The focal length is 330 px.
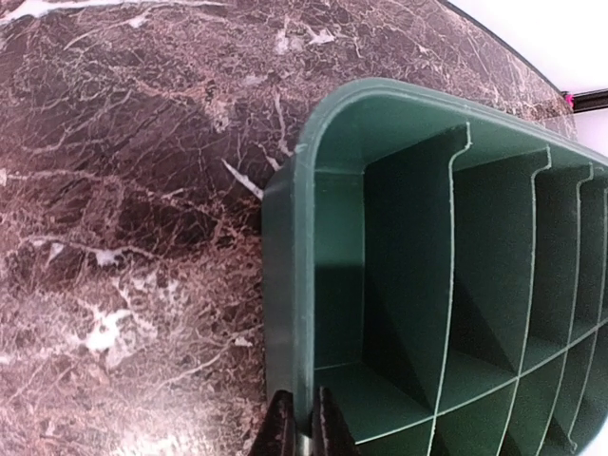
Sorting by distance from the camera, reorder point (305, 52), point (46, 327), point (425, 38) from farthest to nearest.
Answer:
point (425, 38) → point (305, 52) → point (46, 327)

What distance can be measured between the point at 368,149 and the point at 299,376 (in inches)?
3.76

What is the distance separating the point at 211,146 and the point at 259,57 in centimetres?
5.6

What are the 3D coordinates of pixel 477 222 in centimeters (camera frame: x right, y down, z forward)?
(9.4, -0.3, 15.1)

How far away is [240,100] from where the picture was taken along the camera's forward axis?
148mm

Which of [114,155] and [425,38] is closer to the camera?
[114,155]

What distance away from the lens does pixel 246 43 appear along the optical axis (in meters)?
0.148

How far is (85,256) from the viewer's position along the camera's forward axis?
0.117m

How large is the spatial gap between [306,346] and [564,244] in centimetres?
17.9

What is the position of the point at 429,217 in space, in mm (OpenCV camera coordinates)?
(50, -5, 116)

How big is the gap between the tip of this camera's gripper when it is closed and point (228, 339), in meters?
0.065

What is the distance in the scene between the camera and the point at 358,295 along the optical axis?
16.7 cm

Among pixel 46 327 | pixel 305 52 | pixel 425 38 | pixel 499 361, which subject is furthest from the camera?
pixel 425 38

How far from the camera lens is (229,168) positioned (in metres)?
0.147

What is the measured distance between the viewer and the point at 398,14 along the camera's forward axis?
20.0 centimetres

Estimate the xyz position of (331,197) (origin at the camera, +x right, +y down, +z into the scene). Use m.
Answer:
(0.018, -0.016, 0.164)

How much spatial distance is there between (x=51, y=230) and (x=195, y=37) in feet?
0.364

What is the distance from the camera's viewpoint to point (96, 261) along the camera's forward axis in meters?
0.119

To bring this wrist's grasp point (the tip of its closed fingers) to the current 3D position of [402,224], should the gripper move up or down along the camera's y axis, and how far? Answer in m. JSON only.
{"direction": "up", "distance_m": 0.056}

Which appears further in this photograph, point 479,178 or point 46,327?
point 479,178

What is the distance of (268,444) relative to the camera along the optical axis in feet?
0.206

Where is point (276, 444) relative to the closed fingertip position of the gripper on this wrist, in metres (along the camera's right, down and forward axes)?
(-0.007, -0.005, -0.029)

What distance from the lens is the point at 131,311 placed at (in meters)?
0.127

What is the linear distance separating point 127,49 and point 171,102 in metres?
0.035

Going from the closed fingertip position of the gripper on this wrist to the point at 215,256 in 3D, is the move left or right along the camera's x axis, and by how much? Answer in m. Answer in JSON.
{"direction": "left", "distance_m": 0.039}

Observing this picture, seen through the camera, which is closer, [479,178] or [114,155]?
[114,155]

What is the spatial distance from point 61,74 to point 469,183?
205 millimetres
